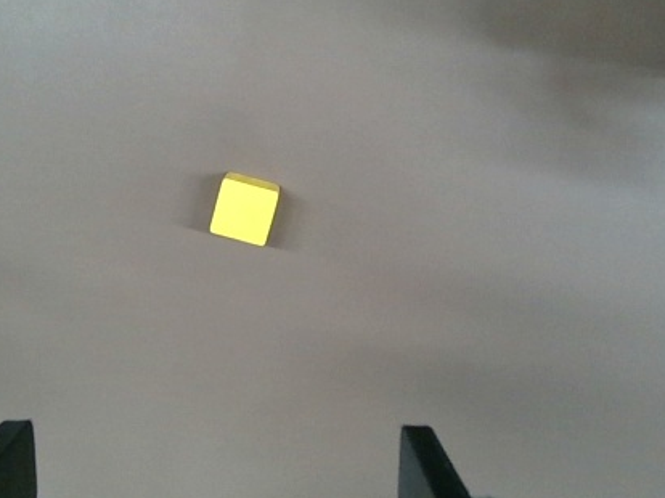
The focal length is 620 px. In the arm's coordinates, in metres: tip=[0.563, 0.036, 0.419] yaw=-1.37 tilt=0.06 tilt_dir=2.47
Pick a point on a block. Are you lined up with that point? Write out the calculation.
Block: pixel (246, 211)
Spot straight below the gripper: (267, 216)
Offset right in the picture ≈ -0.018 m
Offset up in the picture ≈ 0.006 m
Picture right, in the arm's axes = (cos(yaw), sin(yaw)) = (cos(-1.37), sin(-1.37)) = (0.199, -0.980)
Picture up, in the arm's axes = (-sin(yaw), cos(yaw)) = (0.980, 0.199)
Move = offset right × picture right + offset up × picture up = -0.018 × (0.199, -0.980) + 0.006 × (0.980, 0.199) = (0.002, 0.019) m
Target = tip + move = (0.563, 0.036) + (0.002, 0.019) = (0.565, 0.055) m
Distance to move = √(0.002² + 0.019²) = 0.019 m
Lined up (within 0.02 m)? 0.019 < 0.02, so yes
